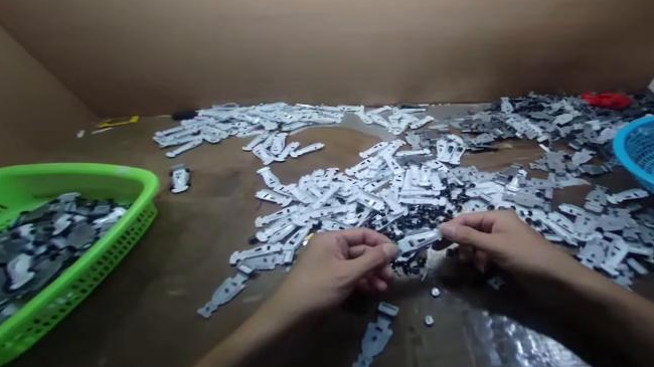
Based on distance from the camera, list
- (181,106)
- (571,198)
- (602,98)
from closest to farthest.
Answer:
(571,198), (602,98), (181,106)

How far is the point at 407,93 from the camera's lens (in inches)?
24.51

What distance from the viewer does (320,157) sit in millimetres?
579

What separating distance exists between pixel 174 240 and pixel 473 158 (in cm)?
44.7

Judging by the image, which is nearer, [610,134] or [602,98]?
[610,134]

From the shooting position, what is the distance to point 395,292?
0.401 meters

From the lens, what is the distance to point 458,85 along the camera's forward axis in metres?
0.583

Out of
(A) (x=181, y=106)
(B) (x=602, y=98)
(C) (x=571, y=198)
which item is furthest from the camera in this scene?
(A) (x=181, y=106)

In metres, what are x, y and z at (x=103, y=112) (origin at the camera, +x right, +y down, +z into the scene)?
(-0.455, -0.209, 0.769)

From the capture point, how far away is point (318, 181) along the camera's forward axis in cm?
52.9

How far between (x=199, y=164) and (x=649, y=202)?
0.711 meters

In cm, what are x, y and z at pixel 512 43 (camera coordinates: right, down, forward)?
(34.9, -34.7, 48.5)

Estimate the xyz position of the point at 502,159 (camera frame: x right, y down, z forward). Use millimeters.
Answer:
(287, -43, 487)

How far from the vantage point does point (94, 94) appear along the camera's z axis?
0.726m

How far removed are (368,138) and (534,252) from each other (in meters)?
0.378

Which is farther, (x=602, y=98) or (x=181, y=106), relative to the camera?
(x=181, y=106)

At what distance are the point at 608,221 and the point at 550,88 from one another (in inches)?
15.29

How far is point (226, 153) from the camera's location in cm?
63.4

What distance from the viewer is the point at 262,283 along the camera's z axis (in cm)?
44.2

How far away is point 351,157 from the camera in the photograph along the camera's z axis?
56.1 cm

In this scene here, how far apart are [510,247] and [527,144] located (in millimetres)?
311

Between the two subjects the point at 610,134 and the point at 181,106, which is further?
the point at 181,106

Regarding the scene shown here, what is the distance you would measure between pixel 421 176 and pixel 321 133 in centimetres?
24.0
